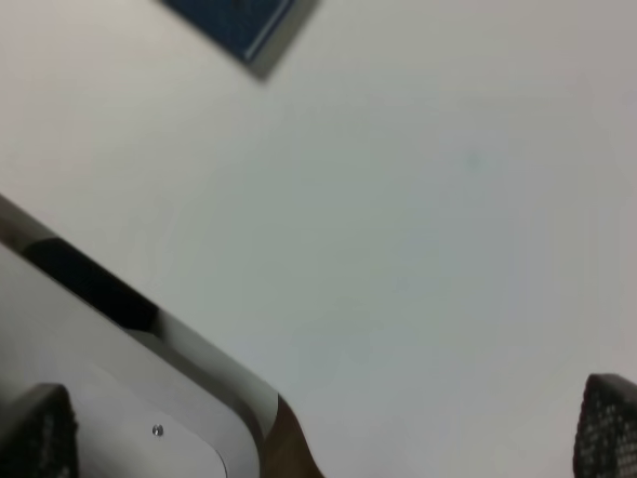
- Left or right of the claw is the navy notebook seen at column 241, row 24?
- Pretty sure it's left.
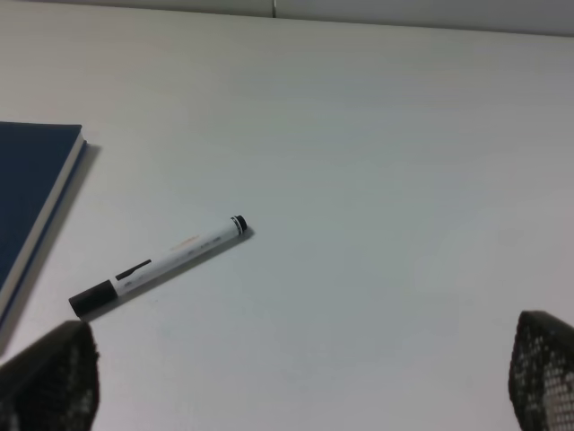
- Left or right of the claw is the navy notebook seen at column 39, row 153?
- Pretty sure it's left.
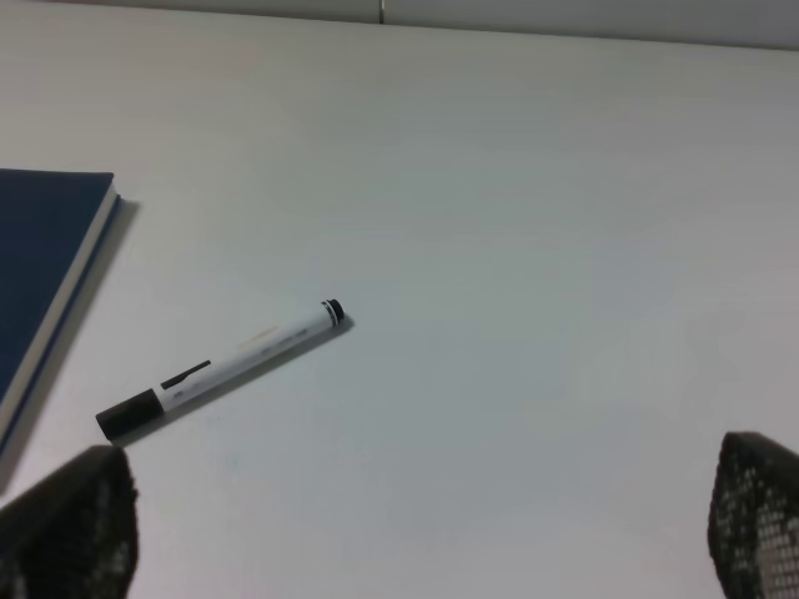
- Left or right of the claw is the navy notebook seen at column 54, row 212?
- Pretty sure it's left.
